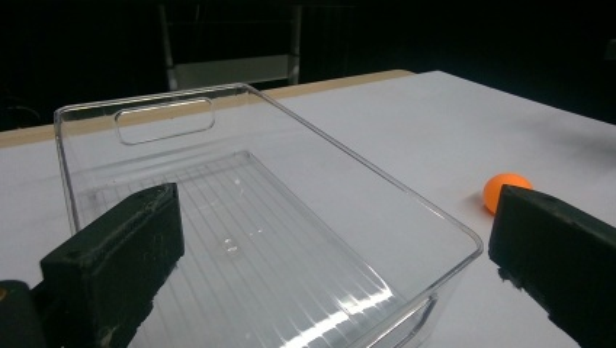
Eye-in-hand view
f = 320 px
the point at 343,303 depth	208 mm.
the point at 111,42 behind the point at 231,280 (depth)	879 mm.
the point at 186,258 depth estimate	229 mm.
